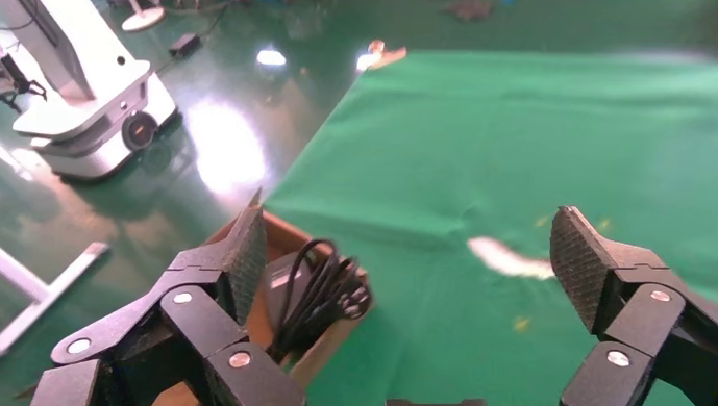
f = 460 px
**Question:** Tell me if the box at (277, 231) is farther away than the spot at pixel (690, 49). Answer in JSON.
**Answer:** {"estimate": false}

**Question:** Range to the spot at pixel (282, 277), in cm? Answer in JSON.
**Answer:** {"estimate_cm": 49.4}

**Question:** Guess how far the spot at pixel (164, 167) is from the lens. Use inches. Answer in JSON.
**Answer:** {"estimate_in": 82.3}

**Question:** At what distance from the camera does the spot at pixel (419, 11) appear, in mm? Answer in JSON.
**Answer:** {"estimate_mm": 2611}

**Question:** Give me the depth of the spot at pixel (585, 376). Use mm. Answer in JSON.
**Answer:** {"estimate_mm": 81}

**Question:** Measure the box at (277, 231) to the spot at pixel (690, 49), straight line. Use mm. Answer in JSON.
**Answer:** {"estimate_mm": 2022}

